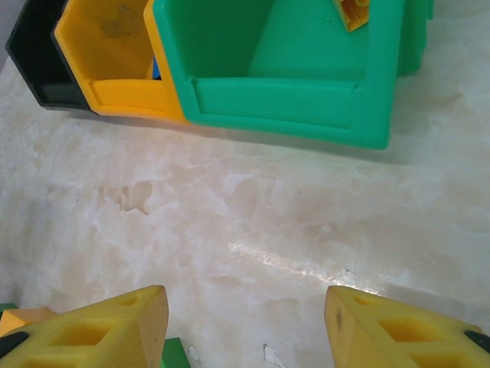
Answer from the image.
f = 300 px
Hit the black container near (50, 80) sideways toward the nearest side edge of the frame. Which way is that, right or left?
left
Swinging the camera left or right would put the black container near (50, 80) farther from the centre of view. Which is it?
right
